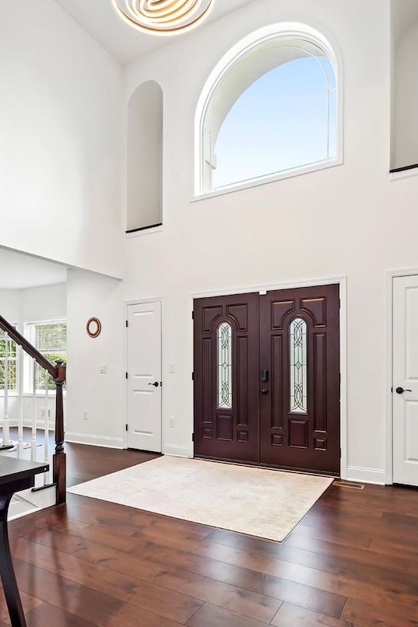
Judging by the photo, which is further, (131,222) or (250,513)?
(131,222)

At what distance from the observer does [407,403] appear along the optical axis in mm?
4061

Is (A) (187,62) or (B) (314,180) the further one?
(A) (187,62)

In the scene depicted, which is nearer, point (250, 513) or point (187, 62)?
point (250, 513)

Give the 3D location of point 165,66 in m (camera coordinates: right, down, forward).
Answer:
(-0.61, -3.50, 6.12)

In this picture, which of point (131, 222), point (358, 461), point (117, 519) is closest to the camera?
point (117, 519)

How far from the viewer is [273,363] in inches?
192

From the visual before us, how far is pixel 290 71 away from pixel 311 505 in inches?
208

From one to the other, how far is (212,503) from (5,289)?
7.48 meters

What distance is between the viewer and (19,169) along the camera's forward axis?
4.88 m

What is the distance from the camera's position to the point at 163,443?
5.64 metres

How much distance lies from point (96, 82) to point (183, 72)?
122 cm

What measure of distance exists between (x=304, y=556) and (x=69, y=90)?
5.89m

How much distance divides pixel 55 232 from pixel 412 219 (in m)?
4.10

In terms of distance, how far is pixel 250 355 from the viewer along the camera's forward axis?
5.06 m

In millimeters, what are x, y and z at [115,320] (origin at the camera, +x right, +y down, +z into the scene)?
(-1402, 120, 6305)

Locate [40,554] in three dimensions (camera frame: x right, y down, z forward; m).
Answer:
(-1.08, 1.54, 2.61)

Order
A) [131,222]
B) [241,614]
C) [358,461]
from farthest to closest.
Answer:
[131,222]
[358,461]
[241,614]

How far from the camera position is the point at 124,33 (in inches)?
232

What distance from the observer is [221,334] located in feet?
17.5

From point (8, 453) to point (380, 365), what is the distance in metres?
3.62

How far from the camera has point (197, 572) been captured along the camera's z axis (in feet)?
7.71

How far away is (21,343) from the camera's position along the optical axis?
10.9ft
